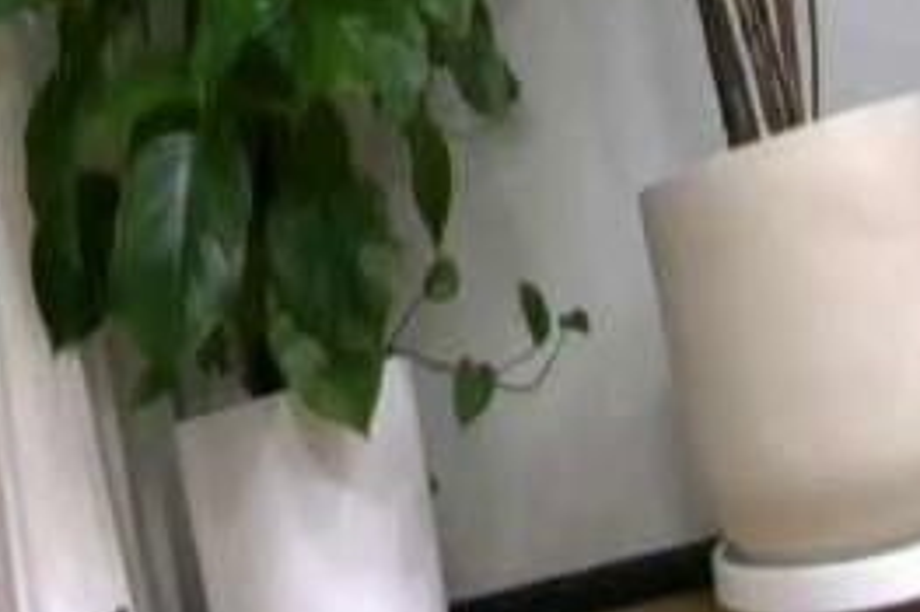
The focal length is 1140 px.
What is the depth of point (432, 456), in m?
2.104
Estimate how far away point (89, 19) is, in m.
1.769
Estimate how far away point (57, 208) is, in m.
1.671
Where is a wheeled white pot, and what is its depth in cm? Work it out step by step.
Pixel: (313, 512)
Edges: (208, 599), (438, 555)
Size in pixels = sqrt((438 - 208)^2 + (599 - 555)^2) = 234 px
Physical size: about 34.2 cm
Depth = focal length * physical size / size in pixels = 1140 * 34.2 / 234 = 166.6 cm
